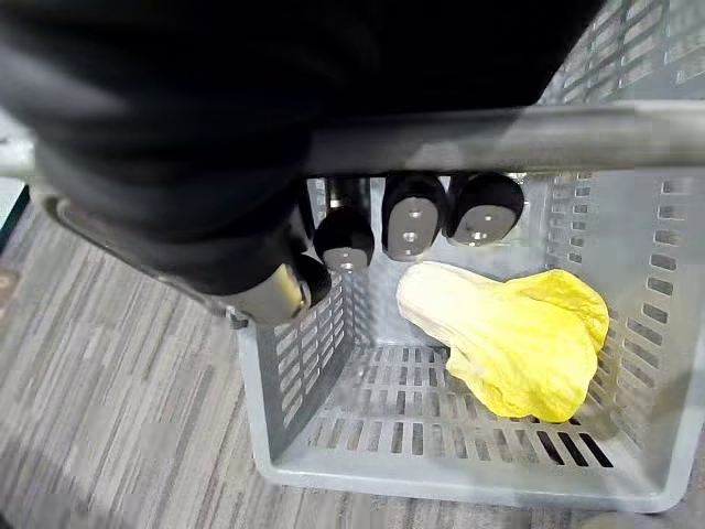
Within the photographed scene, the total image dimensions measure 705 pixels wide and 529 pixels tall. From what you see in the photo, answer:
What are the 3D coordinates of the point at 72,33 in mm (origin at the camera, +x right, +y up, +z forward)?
(-30, 27, 36)

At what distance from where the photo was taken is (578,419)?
0.801 feet

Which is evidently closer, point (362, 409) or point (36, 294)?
point (362, 409)

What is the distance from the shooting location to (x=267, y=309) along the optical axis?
9.3cm

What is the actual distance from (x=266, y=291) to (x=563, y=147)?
73mm

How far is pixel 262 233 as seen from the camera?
66 mm

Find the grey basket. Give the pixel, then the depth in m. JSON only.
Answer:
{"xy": [295, 369], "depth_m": 0.254}

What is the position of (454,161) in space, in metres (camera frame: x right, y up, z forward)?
(0.024, 0.025, 0.073)

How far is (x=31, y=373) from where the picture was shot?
101.8 centimetres

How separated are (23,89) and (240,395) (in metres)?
0.831

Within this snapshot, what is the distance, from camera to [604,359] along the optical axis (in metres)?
0.245

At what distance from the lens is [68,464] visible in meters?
0.854

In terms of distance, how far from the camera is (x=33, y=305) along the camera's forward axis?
1.124m

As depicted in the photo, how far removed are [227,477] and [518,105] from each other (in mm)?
855

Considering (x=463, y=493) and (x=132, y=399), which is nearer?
(x=463, y=493)

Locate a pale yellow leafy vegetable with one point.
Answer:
(518,342)

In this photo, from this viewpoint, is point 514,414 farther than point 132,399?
No

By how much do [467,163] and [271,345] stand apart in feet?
0.560

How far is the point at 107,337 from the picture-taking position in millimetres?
969
